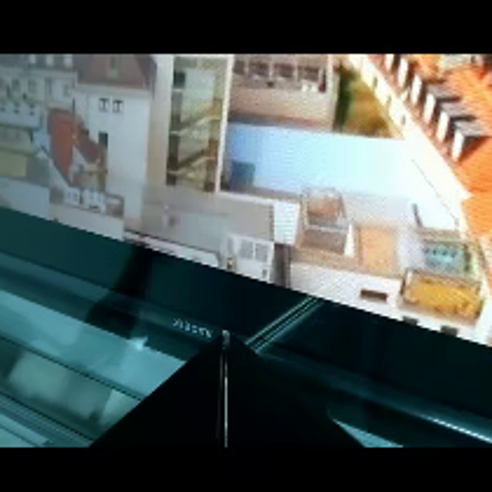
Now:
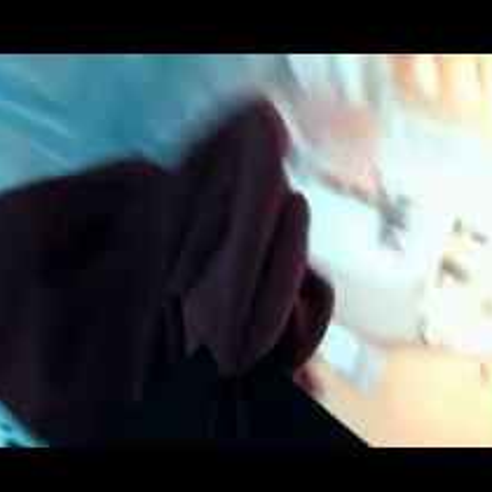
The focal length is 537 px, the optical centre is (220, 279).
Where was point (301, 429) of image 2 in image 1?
on the gripper
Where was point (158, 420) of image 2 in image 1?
on the gripper
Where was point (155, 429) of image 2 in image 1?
on the gripper
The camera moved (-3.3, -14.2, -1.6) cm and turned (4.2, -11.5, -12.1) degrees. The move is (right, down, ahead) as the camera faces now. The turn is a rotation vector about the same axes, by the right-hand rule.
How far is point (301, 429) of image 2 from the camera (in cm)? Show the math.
Match in image 1: it moves with the camera, so can't triangulate
Estimated depth ~ 10.5 cm
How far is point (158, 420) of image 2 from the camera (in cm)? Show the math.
Match in image 1: it moves with the camera, so can't triangulate
Estimated depth ~ 10.8 cm
